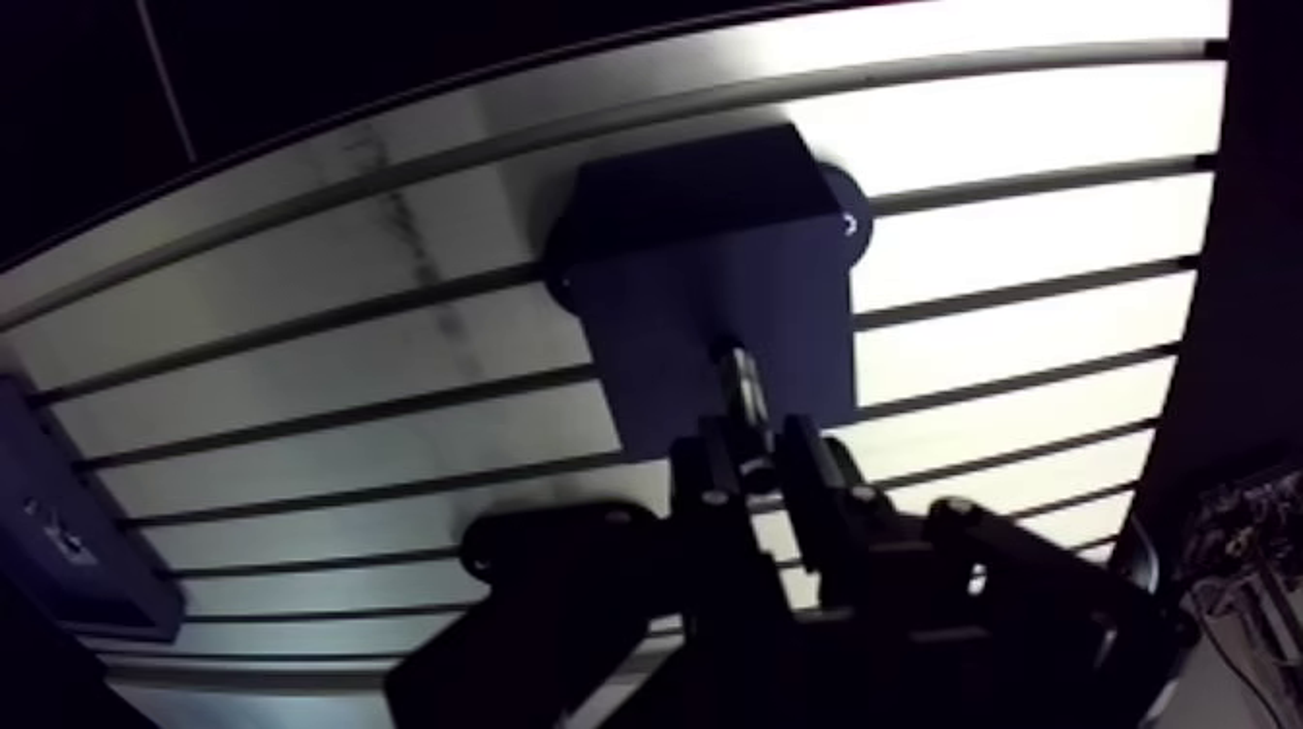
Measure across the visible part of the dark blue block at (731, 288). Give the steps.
True size ≈ 7.5 cm
Endpoints: (577, 316), (854, 266)
Apparent size = √((854 − 577)² + (316 − 266)²) = 281 px
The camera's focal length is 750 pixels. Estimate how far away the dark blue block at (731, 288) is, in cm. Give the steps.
Depth = focal length × true size / apparent size = 750 × 7.5 / 281 = 20.0 cm
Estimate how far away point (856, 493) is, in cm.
14.0
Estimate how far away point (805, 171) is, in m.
0.204
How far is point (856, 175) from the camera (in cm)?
24.7
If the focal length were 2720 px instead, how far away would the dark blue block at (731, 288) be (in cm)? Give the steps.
Depth = focal length × true size / apparent size = 2720 × 7.5 / 281 = 72.6 cm
